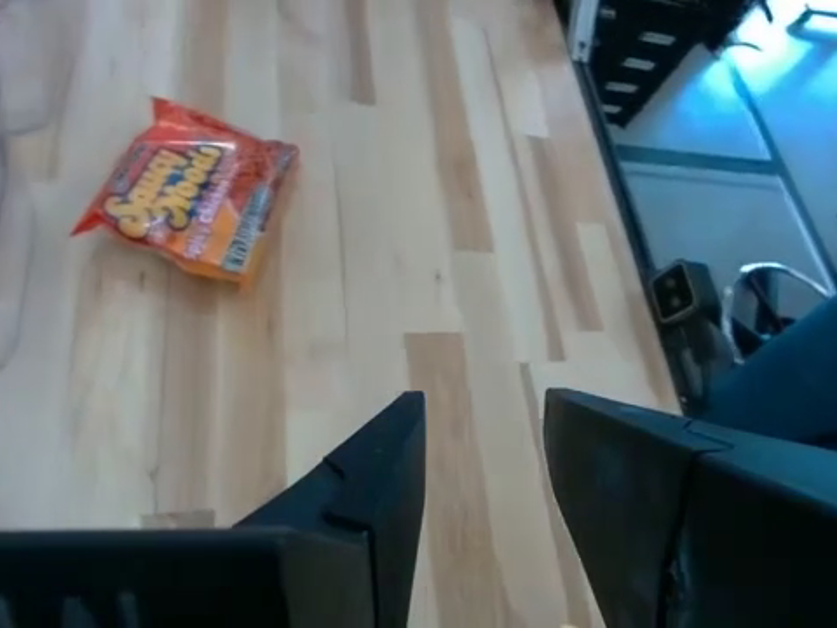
How much space is there between your fingertips and the red-orange packet near 185,201?
0.333 meters.

